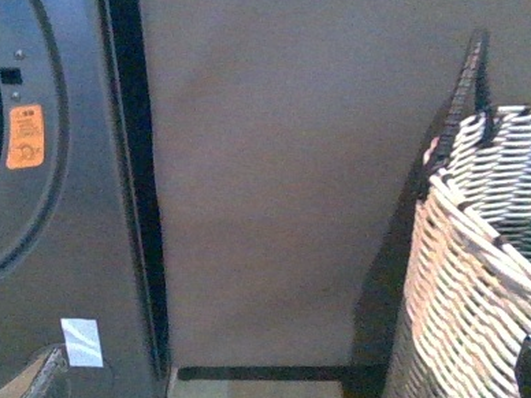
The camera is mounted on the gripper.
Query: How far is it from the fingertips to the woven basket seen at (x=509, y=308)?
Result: Around 8.9 inches to the woven basket seen at (x=509, y=308).
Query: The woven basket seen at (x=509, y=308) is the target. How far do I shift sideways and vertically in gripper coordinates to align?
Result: The sideways and vertical offset from the gripper's axis to the woven basket seen at (x=509, y=308) is 5.3 inches right and 4.1 inches down.
